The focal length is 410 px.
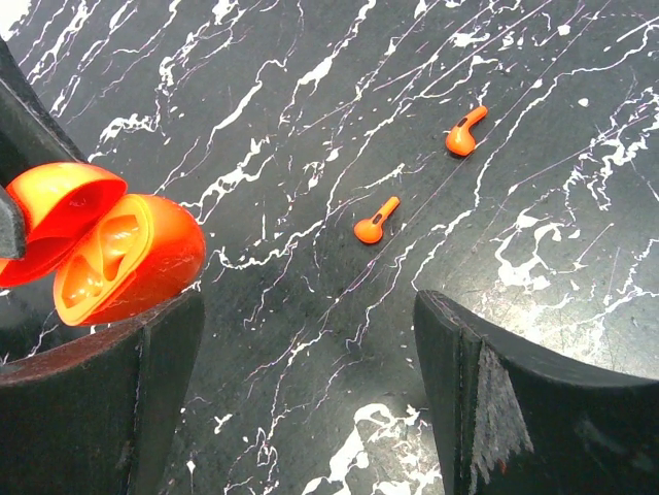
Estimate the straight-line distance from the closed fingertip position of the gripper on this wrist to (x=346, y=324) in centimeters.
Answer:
9.5

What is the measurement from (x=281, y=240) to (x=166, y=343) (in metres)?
0.159

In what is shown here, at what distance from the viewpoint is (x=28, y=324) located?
0.335 metres

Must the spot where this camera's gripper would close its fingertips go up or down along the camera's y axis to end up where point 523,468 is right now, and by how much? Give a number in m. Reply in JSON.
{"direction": "down", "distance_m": 0.023}

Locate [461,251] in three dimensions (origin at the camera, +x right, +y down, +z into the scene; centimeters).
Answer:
(7.3, 0.0, 22.5)

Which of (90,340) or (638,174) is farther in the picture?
(638,174)

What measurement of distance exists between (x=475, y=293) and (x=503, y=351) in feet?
0.454

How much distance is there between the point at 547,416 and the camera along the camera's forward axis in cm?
6.3

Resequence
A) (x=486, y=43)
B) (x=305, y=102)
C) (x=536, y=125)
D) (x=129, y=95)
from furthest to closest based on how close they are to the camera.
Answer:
(x=129, y=95)
(x=305, y=102)
(x=486, y=43)
(x=536, y=125)

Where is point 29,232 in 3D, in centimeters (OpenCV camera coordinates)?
(-7.4, -0.5, 9.8)

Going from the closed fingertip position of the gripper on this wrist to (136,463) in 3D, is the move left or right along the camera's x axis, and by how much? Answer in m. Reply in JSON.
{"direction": "left", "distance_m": 0.037}

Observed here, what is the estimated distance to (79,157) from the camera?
0.122 metres

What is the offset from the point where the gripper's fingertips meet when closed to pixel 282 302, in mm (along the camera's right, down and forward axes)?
(-22, 16, 107)

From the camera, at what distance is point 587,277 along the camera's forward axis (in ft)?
0.659

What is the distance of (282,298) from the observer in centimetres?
25.7

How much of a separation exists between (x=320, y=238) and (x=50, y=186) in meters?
0.172

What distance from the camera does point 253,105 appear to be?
302 mm

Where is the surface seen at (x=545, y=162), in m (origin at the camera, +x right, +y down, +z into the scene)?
(0.118, -0.049, 0.220)

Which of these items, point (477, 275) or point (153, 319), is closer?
point (153, 319)

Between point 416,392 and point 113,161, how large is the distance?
0.997 feet

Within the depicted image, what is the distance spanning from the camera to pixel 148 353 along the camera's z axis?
0.329 ft

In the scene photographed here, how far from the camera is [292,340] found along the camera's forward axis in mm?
248

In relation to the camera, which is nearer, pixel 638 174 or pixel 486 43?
pixel 638 174

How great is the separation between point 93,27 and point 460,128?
0.386 meters

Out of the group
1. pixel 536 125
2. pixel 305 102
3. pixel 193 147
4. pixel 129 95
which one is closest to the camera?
pixel 536 125

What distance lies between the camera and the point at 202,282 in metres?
0.282

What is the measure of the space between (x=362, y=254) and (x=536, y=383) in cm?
18.0
